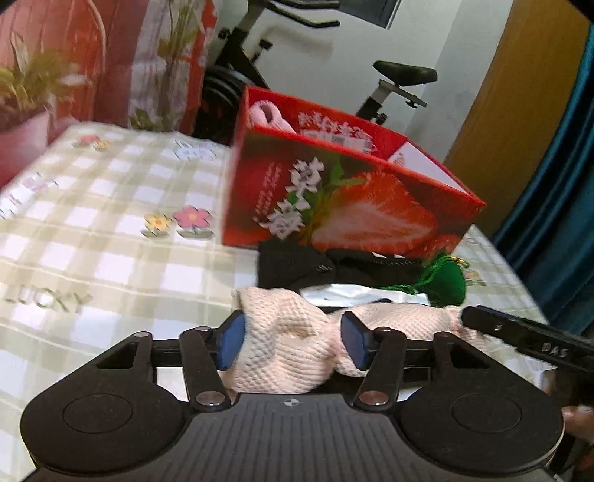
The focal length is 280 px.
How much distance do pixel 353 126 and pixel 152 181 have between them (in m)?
0.33

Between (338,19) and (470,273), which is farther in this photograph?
(338,19)

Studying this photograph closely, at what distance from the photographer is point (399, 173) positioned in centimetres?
24.8

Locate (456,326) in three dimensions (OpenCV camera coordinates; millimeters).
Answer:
(141, 65, 204)

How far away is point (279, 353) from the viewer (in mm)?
143

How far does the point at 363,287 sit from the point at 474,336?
0.414 ft

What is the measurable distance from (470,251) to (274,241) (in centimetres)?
42.1

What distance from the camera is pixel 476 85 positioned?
687 mm

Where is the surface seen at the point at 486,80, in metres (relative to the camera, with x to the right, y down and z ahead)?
(0.571, -0.504, 0.549)

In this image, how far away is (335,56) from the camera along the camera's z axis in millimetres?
1041

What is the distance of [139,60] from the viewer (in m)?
0.48

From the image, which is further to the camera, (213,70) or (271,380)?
(213,70)

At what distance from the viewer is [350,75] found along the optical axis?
1.09 meters

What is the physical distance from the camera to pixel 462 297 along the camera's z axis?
0.28 metres

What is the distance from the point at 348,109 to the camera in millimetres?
1187

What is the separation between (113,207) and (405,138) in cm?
48.3

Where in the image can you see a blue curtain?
[557,185]

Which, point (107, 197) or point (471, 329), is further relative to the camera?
point (107, 197)
